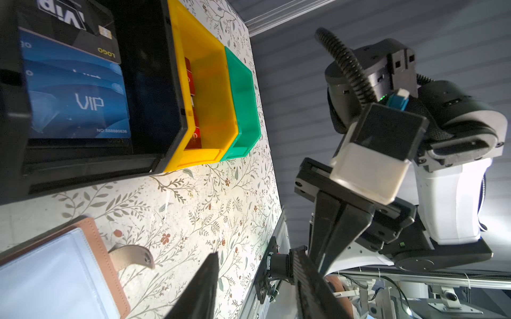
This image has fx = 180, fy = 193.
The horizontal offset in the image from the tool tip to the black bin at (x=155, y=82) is 107 millimetres to the left.
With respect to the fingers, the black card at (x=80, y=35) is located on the left.
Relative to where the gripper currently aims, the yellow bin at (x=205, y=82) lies 84 millimetres to the left and 60 millimetres up.
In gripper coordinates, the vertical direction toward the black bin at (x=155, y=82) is up.
